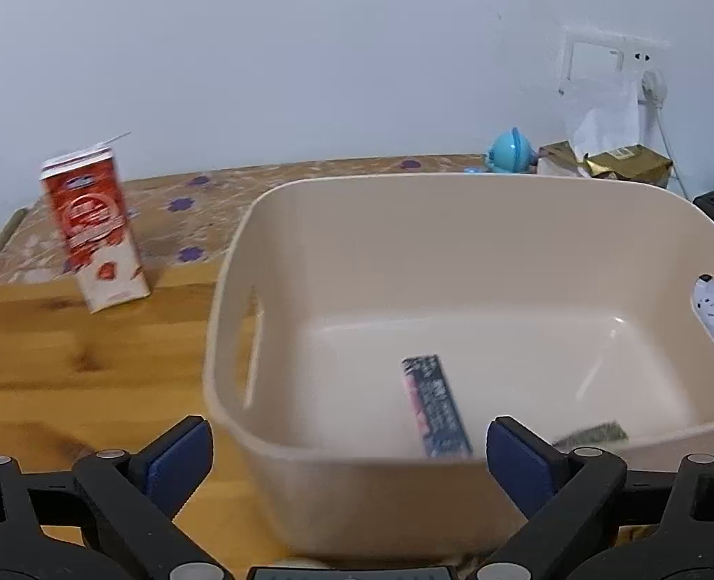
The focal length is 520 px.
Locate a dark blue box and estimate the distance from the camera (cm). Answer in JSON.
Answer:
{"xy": [436, 405], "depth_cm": 30.1}

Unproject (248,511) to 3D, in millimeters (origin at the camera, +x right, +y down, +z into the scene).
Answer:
(-61, 125, 270)

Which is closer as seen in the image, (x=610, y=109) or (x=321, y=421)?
(x=321, y=421)

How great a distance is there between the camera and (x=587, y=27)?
1.786ft

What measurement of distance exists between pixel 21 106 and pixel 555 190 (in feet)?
1.981

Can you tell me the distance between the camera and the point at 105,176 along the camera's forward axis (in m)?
0.346

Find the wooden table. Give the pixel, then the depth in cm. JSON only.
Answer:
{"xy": [24, 374], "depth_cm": 34.8}

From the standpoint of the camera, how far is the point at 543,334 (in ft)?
1.220

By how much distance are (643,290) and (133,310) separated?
40.9cm

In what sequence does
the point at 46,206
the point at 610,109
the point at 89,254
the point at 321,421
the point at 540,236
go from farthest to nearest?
the point at 46,206
the point at 610,109
the point at 89,254
the point at 540,236
the point at 321,421

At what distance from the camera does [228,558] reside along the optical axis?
0.246 m

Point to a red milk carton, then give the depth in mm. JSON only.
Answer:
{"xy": [94, 231], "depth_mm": 367}

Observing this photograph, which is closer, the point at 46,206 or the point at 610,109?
the point at 610,109

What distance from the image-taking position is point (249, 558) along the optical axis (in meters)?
0.247

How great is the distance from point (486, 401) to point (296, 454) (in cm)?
19.3

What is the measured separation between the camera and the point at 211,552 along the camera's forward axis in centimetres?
24.9

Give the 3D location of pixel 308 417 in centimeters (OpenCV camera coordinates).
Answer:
(-3.1, 8.1, 32.3)

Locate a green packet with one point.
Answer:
(594, 435)

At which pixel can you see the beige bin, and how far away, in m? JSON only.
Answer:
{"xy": [492, 192], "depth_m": 0.329}

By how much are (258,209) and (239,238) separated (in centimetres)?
3.7

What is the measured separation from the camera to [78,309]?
41.0cm

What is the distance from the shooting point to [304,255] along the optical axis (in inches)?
13.62
